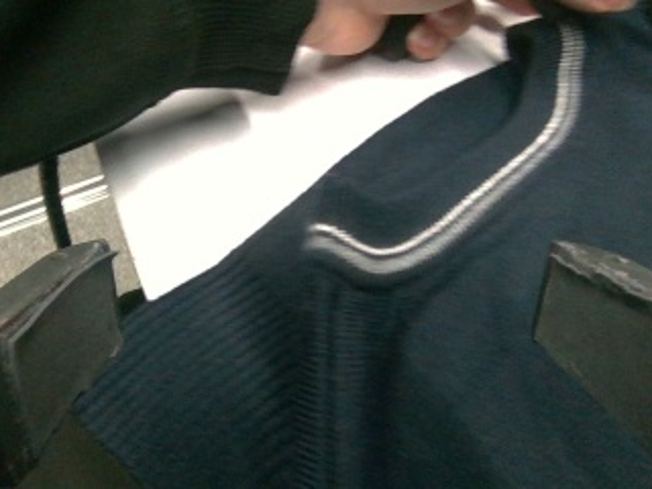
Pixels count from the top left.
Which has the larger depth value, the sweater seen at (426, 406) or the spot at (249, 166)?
The spot at (249, 166)
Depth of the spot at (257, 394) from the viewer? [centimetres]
~13 cm
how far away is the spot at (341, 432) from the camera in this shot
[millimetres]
~125 mm
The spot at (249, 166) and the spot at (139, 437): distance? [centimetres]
~12 cm
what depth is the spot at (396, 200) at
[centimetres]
~16 cm
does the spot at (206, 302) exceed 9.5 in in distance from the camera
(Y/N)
N
